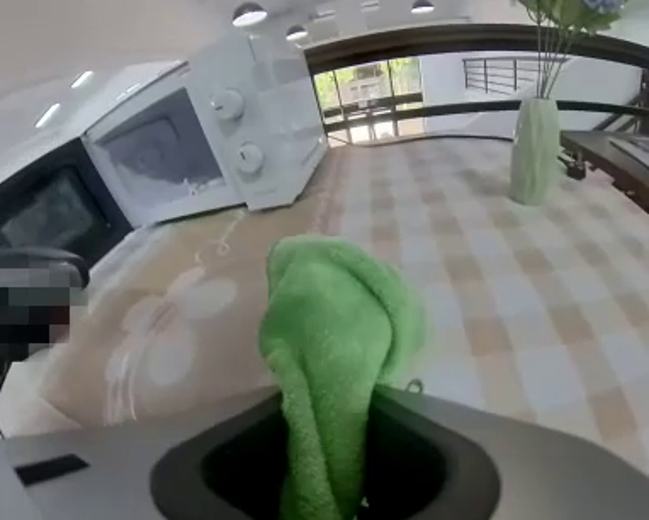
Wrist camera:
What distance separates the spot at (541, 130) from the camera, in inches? Around 8.1 in.
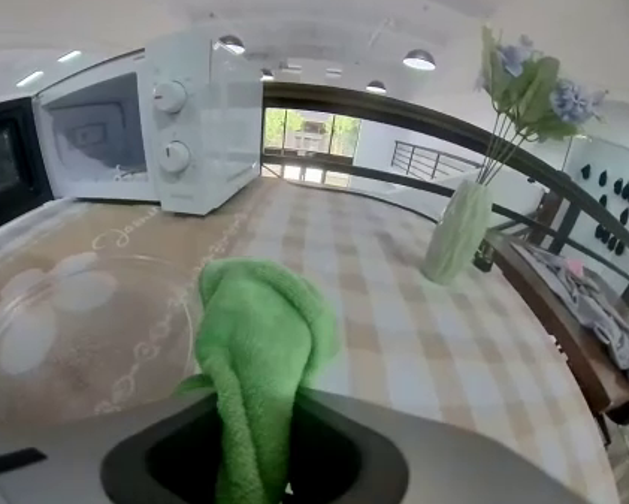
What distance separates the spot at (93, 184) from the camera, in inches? Around 12.2 in.
